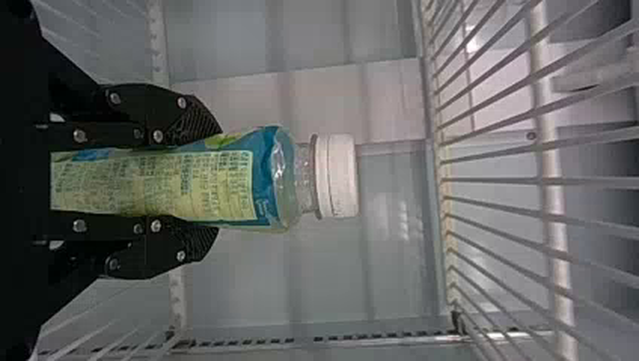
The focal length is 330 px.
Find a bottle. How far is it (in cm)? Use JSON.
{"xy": [243, 181], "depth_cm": 13.7}
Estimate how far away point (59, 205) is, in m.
0.149
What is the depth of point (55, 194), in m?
0.149
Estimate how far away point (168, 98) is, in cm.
13.9
